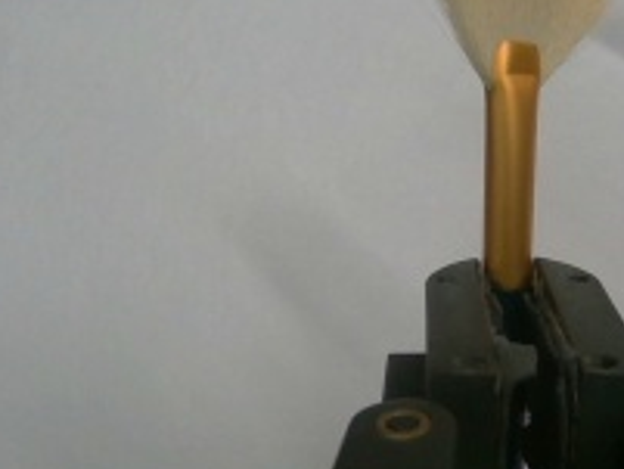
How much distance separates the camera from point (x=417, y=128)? The photo places point (x=417, y=128) at a depth of 229 millimeters.
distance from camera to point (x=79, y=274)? From the viewpoint of this photo, point (x=79, y=274) is 231 millimeters away.
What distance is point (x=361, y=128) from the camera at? Point (x=361, y=128) has a depth from the camera of 234 millimeters.
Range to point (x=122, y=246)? Measured from the camera, point (x=122, y=246) is 233 millimeters away.
